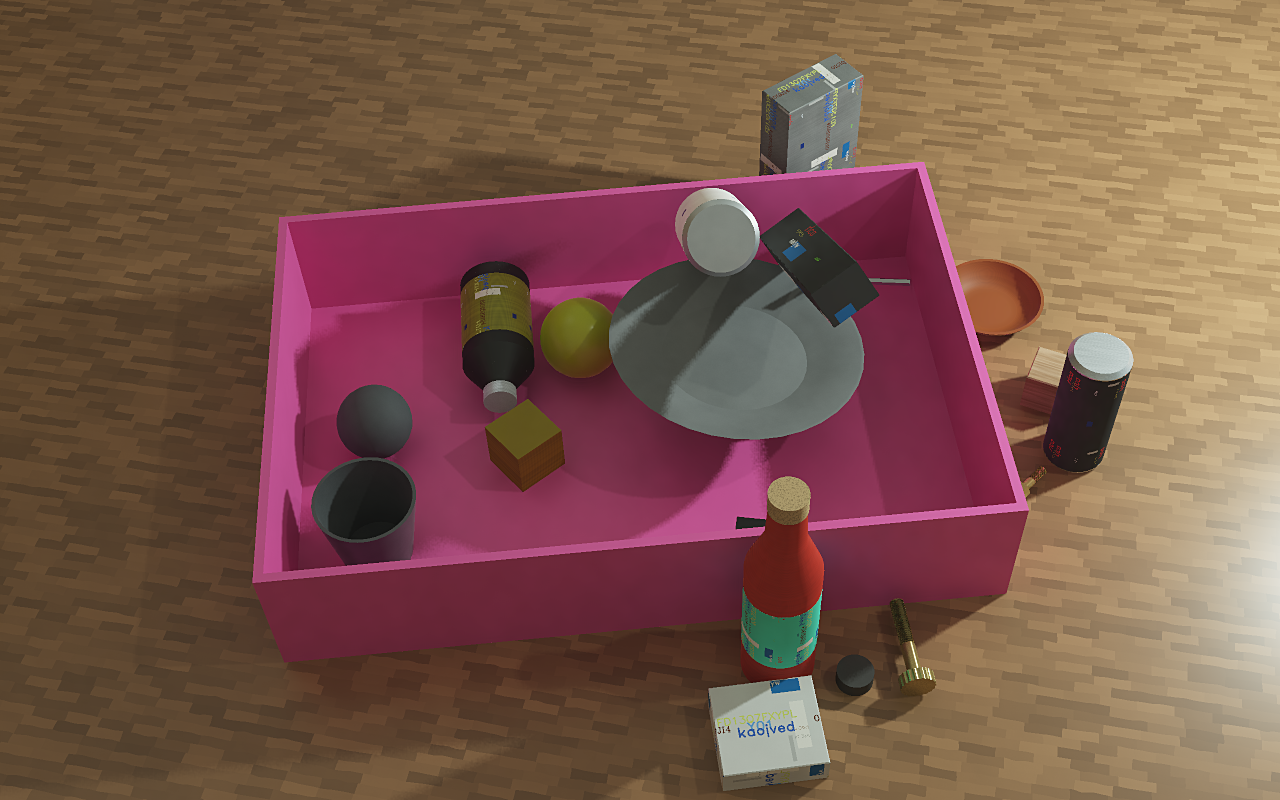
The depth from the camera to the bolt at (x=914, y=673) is 1.26 m.
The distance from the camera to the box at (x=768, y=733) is 1.23 m.
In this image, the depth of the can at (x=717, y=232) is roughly 1.35 m.
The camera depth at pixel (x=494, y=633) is 1.31 m.
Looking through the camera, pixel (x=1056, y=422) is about 1.38 m away.
